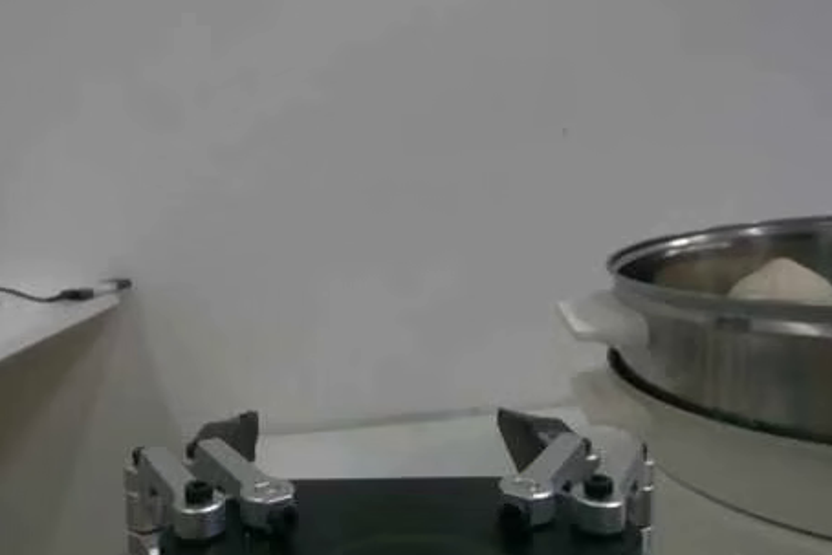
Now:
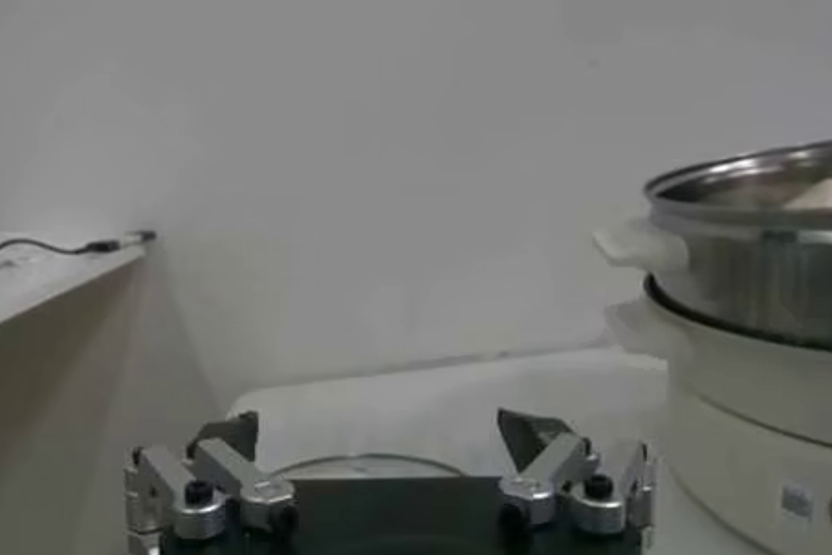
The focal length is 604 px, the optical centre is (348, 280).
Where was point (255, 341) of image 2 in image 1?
[228, 392]
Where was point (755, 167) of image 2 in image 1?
[713, 242]
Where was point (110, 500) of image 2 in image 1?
[72, 552]
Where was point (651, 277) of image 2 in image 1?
[614, 351]
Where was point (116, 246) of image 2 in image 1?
[90, 294]
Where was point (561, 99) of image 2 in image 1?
[533, 165]
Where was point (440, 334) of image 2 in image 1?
[413, 389]
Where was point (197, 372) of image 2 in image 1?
[167, 422]
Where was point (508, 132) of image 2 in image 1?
[482, 195]
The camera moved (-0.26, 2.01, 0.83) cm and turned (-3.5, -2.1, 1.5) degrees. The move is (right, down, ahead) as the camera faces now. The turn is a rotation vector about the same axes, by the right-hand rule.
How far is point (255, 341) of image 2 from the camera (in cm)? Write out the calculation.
Match in image 1: (228, 392)
Lens distortion: small
With the camera's turn undone = (228, 392) rotated by (3.5, 2.1, -1.5) degrees = (254, 356)
Disparity in y = 356 - 341 = 15 px
Pixels from centre = 356 - 280 = 76 px
Depth = (focal length · move down - pixels from centre · move ahead) / disparity = (604 · 2.01 - 76 · 0.83) / 15 = (1214.04 - 63.08) / 15 = 1150.96 / 15 = 76.7 cm
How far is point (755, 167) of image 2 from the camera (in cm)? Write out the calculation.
Match in image 1: (713, 242)
Lens distortion: small
With the camera's turn undone = (713, 242) rotated by (3.5, 2.1, -1.5) degrees = (745, 193)
Disparity in y = 193 - 167 = 26 px
Pixels from centre = 193 - 280 = -87 px
Depth = (focal length · move down - pixels from centre · move ahead) / disparity = (604 · 2.01 - (-87) · 0.83) / 26 = (1214.04 - (-72.21)) / 26 = 1286.25 / 26 = 49.5 cm
